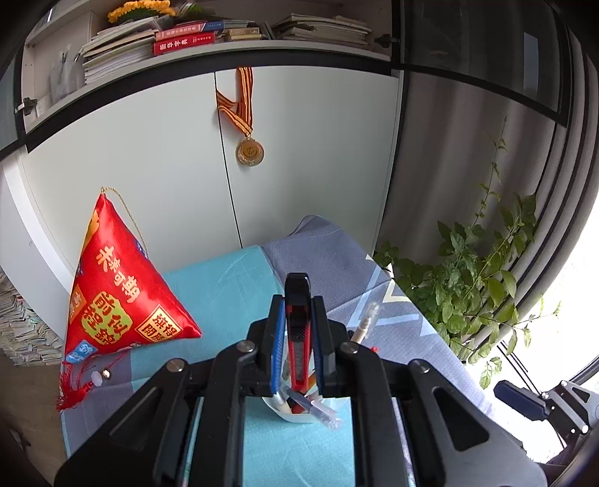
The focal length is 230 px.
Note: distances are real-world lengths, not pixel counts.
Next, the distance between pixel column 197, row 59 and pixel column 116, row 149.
Approximately 0.250 m.
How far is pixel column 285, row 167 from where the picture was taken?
0.558 m.
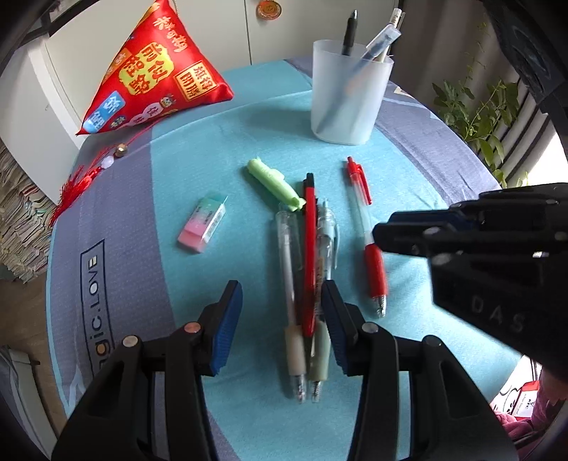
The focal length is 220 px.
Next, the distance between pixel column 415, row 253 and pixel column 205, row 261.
Approximately 0.133 m.
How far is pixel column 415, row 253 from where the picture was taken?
0.094 m.
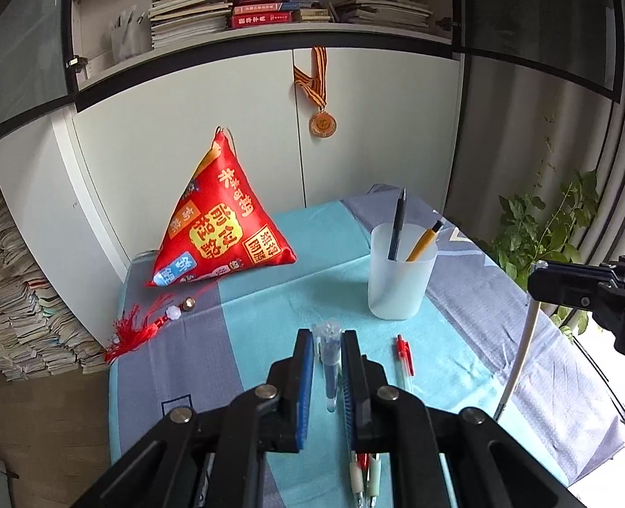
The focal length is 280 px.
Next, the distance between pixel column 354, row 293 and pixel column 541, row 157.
Approximately 0.695 m.
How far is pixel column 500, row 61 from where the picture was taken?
0.539 m.
